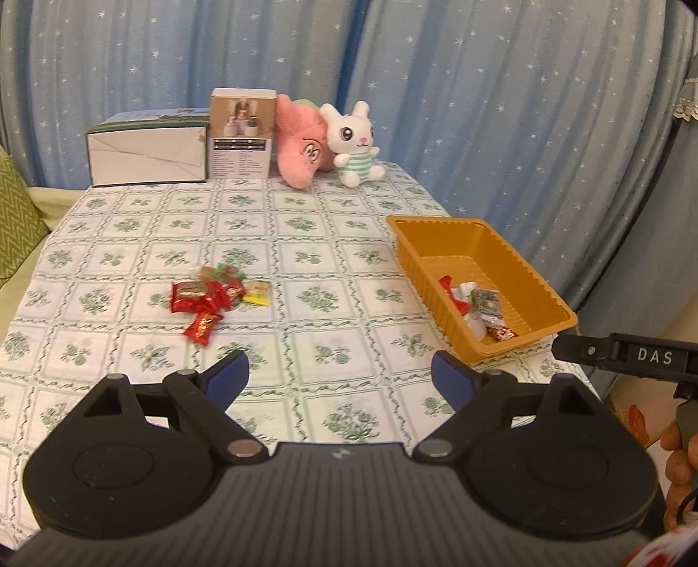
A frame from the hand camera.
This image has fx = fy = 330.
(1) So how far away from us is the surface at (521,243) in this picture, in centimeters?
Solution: It's 117.2 centimeters away.
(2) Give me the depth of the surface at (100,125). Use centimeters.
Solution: It's roughly 50.8 centimeters from the lens.
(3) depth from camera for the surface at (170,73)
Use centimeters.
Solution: It's 73.3 centimeters away.
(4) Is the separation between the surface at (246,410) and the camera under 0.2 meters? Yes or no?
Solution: no
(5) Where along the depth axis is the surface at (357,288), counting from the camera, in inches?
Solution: 17.9 inches or so.
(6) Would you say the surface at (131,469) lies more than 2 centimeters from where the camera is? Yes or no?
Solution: yes
